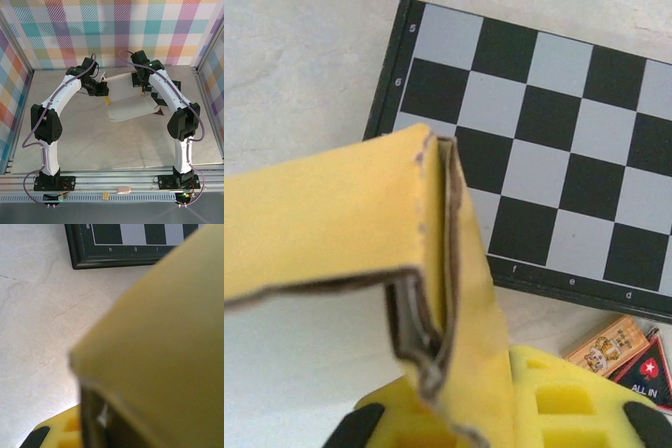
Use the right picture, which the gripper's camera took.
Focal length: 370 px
Estimate the distance between the camera and the checkered board @ (623, 158). Use inches. -> approx. 9.9 inches
Please check if the fingers are aligned to the checkered board @ (623, 158) within 2 inches. (yes/no) -> no
